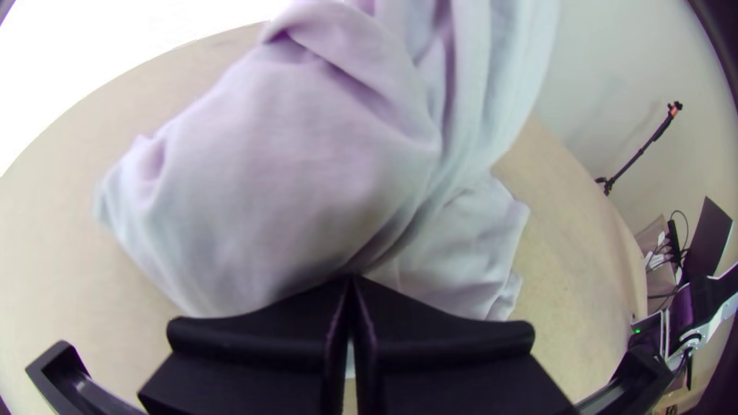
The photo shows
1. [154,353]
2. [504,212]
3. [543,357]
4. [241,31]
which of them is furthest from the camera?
[241,31]

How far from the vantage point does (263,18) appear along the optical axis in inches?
12.19

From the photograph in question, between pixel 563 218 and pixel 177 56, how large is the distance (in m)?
0.458

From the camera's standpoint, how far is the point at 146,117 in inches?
6.22

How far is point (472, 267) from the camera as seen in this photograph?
0.150m

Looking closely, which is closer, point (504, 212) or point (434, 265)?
point (434, 265)

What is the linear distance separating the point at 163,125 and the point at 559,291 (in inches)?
13.63

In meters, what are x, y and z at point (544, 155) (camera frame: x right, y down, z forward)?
(0.255, -0.073, 0.280)

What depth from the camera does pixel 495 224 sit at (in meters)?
0.174

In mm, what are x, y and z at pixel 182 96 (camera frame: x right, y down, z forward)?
(-145, -98, 179)

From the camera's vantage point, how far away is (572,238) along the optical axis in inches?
8.19

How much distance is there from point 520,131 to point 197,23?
1.475ft

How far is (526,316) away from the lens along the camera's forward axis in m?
0.147

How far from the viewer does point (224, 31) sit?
0.259m

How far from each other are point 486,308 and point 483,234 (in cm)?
5.2

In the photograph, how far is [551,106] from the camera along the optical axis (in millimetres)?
1035

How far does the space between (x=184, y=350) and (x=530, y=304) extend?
7.98 inches

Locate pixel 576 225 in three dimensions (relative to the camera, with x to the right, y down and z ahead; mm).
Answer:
(255, 17, 222)

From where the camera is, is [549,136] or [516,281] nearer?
[516,281]

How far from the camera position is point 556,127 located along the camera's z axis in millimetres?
1075

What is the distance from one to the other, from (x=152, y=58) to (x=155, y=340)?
302 millimetres

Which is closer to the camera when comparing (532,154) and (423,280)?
(423,280)

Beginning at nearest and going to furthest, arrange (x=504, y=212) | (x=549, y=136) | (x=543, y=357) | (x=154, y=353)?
(x=154, y=353) → (x=543, y=357) → (x=504, y=212) → (x=549, y=136)
